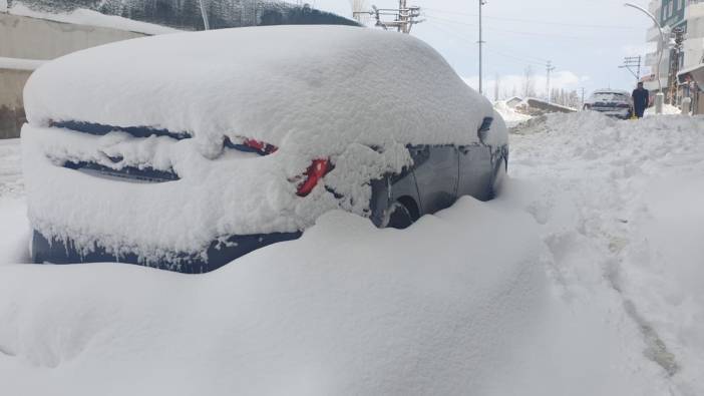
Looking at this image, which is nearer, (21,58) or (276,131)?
(276,131)

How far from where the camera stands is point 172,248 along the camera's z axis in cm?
229

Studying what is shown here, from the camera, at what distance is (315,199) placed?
230cm

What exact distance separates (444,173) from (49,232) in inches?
89.9

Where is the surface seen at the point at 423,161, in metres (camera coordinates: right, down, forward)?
(0.42, -0.21, 3.07)

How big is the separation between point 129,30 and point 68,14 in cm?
248

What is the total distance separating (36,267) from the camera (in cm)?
256

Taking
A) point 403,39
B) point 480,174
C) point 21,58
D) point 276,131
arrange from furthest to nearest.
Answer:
point 21,58 → point 480,174 → point 403,39 → point 276,131

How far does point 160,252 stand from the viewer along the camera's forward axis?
2.33 m

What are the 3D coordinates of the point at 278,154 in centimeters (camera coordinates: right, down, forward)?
(-31, -18, 220)

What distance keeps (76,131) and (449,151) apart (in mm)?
2189

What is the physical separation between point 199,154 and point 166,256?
468mm

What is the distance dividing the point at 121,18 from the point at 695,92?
2350 centimetres

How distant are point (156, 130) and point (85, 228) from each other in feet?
1.97

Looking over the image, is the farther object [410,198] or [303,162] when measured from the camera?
[410,198]

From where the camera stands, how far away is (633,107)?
68.6 feet

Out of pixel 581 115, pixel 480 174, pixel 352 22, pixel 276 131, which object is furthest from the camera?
pixel 352 22

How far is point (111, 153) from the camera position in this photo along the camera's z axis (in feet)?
8.21

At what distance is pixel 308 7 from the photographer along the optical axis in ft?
90.7

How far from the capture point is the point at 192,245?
226cm

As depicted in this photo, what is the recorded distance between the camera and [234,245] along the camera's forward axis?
2.24 meters

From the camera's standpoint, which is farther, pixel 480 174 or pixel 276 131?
pixel 480 174

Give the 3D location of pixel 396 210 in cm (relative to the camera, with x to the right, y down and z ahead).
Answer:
(24, 6, 281)
